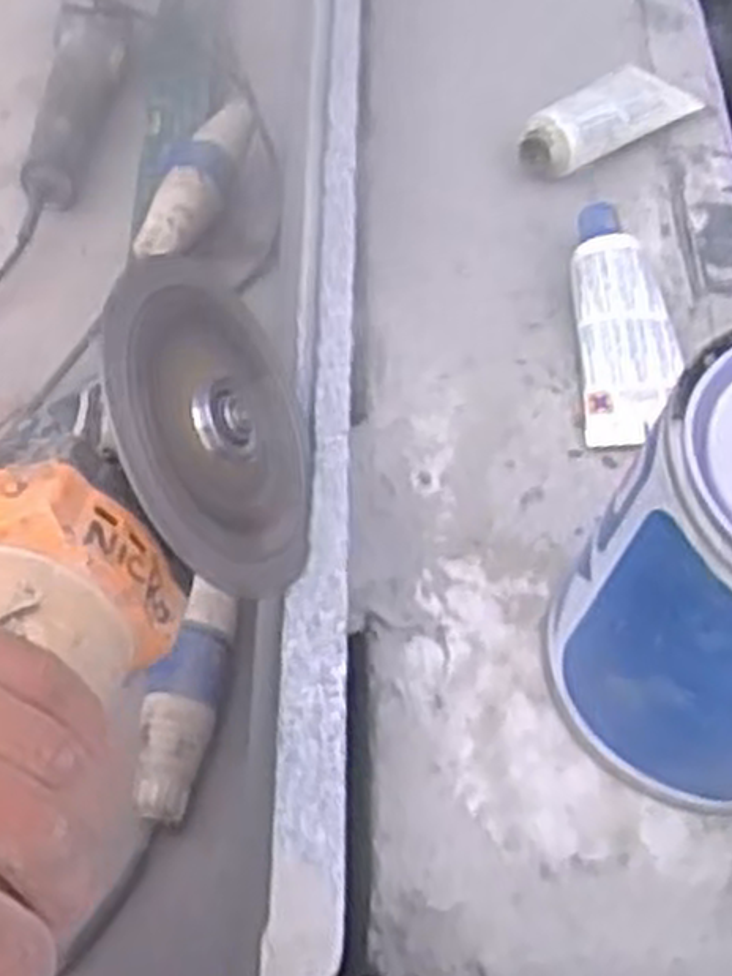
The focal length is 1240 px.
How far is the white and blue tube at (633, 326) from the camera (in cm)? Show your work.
Opposite edges: (607, 202), (627, 448)
Physical size: about 9.7 cm
Size in pixels = sqrt((627 - 607)^2 + (448 - 202)^2) = 247 px
Distance = focal length * physical size / size in pixels = 1240 * 9.7 / 247 = 48.7 cm
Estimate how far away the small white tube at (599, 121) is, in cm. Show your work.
Opposite edges: (521, 164), (679, 88)
Physical size: about 8.0 cm
Size in pixels = sqrt((679 - 521)^2 + (164 - 88)^2) = 175 px
Distance = focal length * physical size / size in pixels = 1240 * 8.0 / 175 = 56.7 cm
